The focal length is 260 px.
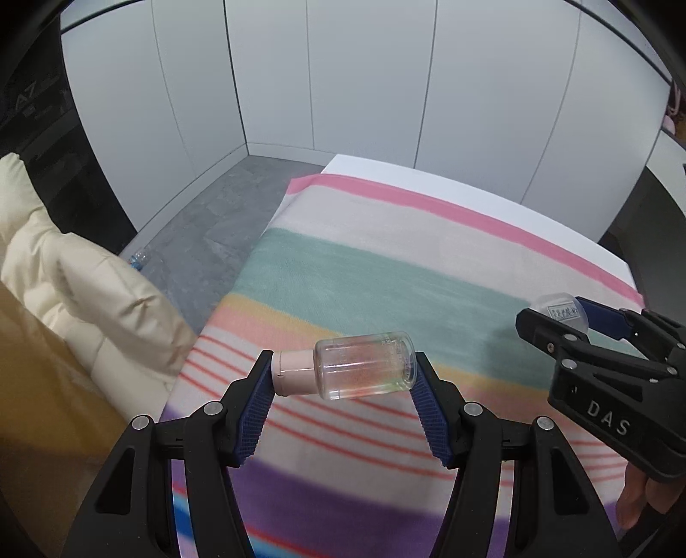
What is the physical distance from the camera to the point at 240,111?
3.407 ft

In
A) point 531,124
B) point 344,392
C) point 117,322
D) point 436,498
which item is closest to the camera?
point 344,392

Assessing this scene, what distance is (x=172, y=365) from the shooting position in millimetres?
185

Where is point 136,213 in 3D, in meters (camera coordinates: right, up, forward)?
(-0.817, 0.306, 0.788)

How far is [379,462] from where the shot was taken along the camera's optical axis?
0.140 metres

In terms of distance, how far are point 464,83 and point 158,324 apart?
99.4 cm

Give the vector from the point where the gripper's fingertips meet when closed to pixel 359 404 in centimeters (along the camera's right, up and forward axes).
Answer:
(1.2, -4.1, 3.2)

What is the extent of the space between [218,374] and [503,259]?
28.1cm

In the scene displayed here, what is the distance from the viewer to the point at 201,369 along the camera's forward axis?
17.1 centimetres

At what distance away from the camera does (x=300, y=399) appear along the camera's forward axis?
0.536 ft

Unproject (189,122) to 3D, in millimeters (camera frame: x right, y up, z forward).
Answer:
(-647, 714, 815)

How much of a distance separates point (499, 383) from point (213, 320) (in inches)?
9.13

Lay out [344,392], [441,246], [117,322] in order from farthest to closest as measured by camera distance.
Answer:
[441,246] → [117,322] → [344,392]

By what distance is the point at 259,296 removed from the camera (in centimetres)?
20.8

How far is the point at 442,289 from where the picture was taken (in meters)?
0.213

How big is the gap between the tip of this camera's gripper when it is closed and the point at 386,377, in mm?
35

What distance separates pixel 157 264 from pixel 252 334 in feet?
3.012

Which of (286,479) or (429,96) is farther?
(429,96)

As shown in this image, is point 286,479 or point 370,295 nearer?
point 286,479

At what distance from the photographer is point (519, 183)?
78.1cm

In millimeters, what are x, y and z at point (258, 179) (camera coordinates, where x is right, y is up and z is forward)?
(-381, 513, 1103)

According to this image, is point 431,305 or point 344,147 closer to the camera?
point 431,305

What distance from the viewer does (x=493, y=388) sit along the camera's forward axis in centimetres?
16.4

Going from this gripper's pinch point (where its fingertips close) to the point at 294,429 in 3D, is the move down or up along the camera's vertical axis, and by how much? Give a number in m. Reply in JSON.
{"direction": "down", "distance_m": 0.056}

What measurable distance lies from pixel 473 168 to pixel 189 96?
47.01 inches

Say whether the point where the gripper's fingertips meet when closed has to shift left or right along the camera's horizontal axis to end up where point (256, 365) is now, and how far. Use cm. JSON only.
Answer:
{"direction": "left", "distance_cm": 3.5}

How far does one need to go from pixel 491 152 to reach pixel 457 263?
832mm
